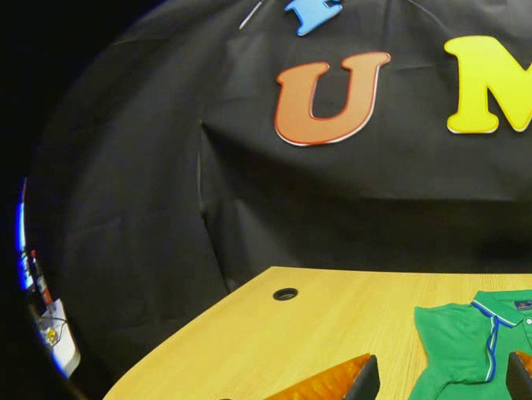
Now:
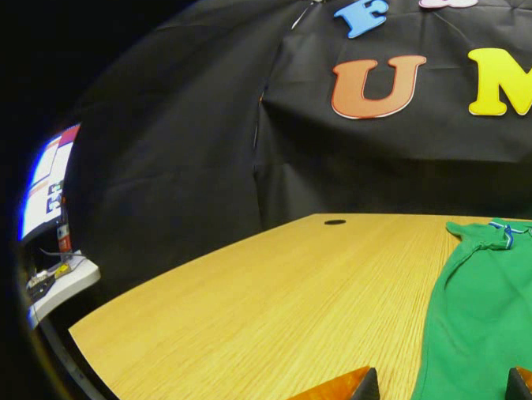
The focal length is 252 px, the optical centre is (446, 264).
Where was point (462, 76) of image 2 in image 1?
[438, 78]
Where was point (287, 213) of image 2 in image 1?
[248, 263]
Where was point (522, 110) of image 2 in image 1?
[519, 124]
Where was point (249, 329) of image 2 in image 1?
out of view
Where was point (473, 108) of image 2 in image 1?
[453, 124]
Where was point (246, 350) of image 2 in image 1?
out of view
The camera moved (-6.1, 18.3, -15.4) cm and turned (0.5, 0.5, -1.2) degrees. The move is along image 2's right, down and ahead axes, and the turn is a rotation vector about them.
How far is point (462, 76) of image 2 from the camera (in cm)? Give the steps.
In image 1: (438, 78)
Lens distortion: too large to triangulate
Estimated depth ≈ 55.3 cm
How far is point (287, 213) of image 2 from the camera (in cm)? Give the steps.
In image 1: (248, 263)
Lens distortion: too large to triangulate
Estimated depth ≈ 73.8 cm
